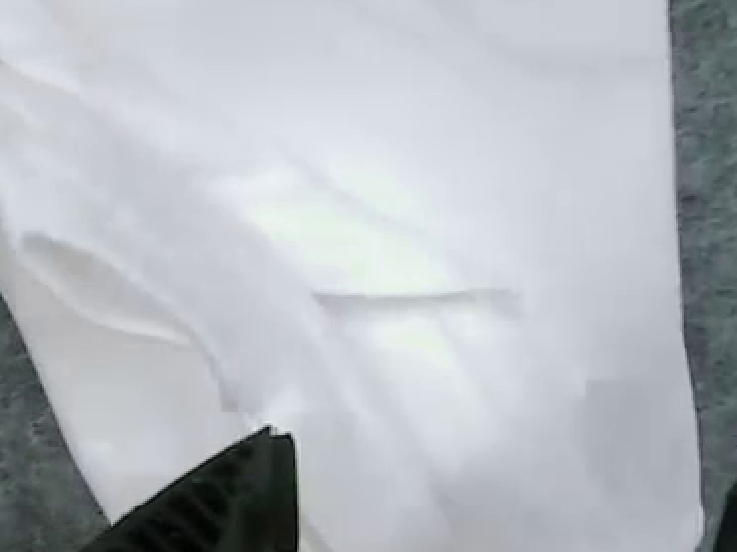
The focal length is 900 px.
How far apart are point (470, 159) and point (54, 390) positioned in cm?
9.0

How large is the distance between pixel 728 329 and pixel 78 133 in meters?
0.136

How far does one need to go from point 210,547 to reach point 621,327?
0.365 ft

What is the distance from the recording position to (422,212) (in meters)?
0.171

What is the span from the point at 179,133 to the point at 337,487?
0.081 meters

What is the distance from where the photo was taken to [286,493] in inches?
4.93

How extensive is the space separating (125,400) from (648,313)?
0.108 meters

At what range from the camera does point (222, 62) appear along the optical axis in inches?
6.13

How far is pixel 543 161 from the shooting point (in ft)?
0.563

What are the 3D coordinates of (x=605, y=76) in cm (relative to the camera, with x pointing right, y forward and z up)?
(4.3, 16.8, 3.6)

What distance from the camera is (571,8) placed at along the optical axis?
163 millimetres

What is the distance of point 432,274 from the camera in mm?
176

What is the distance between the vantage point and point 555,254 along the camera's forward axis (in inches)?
7.04

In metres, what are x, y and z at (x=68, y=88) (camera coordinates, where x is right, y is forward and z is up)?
(-0.050, 0.153, 0.031)

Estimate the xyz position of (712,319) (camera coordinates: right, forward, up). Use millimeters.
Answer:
(72, 191, -9)

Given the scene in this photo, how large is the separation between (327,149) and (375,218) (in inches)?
0.63

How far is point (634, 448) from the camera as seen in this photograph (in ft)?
0.653

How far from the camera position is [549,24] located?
0.163 metres
